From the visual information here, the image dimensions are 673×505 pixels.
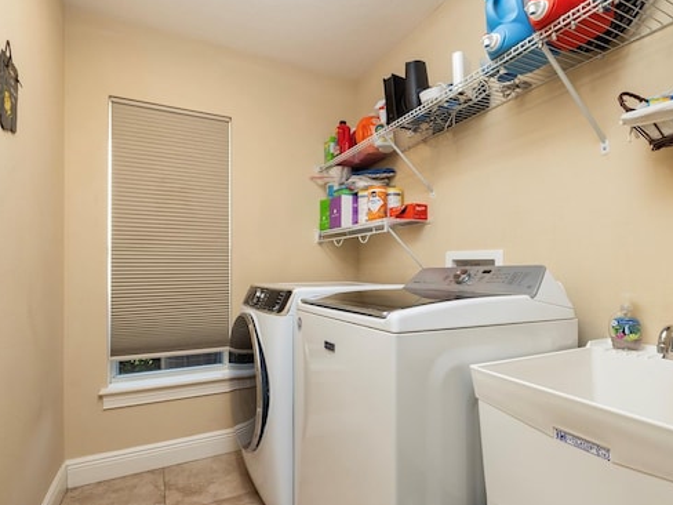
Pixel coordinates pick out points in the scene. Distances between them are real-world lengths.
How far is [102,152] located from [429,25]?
6.42ft

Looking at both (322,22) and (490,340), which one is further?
(322,22)

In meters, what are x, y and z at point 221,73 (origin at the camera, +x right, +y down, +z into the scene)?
(-0.74, -1.15, 2.50)

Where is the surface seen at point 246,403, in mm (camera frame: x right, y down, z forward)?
(-444, 748, 1837)

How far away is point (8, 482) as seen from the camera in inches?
48.3

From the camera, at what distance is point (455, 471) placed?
39.3 inches

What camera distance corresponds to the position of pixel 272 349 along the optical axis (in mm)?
1598

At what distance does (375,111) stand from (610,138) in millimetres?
1501

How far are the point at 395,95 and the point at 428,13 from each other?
1.87ft

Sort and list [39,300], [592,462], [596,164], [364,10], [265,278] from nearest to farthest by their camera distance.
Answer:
1. [592,462]
2. [596,164]
3. [39,300]
4. [364,10]
5. [265,278]

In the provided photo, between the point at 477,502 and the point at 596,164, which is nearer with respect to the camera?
the point at 477,502

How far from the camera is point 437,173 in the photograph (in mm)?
2029

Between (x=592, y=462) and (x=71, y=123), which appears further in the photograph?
(x=71, y=123)

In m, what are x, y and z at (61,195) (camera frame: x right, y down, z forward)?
(-1.44, -0.30, 2.03)

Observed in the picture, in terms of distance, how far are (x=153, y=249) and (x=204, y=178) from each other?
1.76 ft

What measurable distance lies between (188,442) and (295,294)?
139cm

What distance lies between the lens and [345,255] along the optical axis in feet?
9.27

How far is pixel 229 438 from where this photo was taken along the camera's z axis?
237 cm

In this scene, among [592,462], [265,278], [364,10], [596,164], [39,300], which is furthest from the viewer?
[265,278]

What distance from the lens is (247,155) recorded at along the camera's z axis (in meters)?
2.54

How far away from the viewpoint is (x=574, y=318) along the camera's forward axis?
1.23 m

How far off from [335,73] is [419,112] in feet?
4.32

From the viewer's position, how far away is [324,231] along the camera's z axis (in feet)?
8.44
